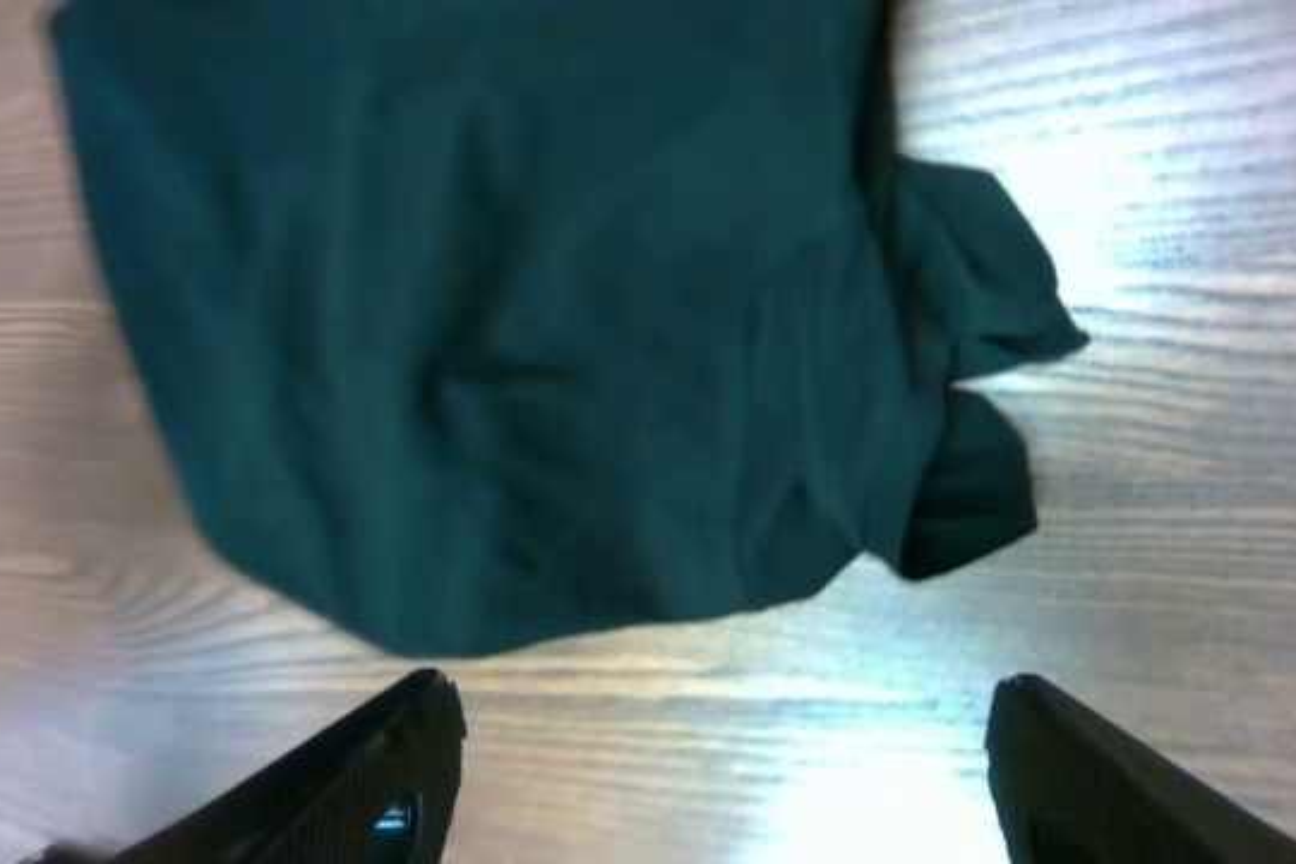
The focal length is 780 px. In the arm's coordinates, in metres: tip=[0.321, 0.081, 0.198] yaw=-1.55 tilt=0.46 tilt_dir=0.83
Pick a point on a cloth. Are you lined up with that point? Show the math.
Cloth: at (562, 298)
Where the gripper would land: (896, 487)
Gap right in the image ≈ -0.140 m
Gap up in the image ≈ 0.061 m
Image right, in the arm's axes = (cos(yaw), sin(yaw)) = (cos(-1.55), sin(-1.55)) = (0.021, -1.000)
Image up, in the arm's axes = (-sin(yaw), cos(yaw)) = (1.000, 0.021)
Move = gap right · image right + gap up · image up = -0.140 · (0.021, -1.000) + 0.061 · (1.000, 0.021) = (0.058, 0.141) m
New position = tip + move = (0.321, 0.081) + (0.058, 0.141) = (0.379, 0.222) m
Distance to move = √(0.058² + 0.141²) = 0.152 m
Lined up (within 0.02 m)? 0.152 ≥ 0.02, so no
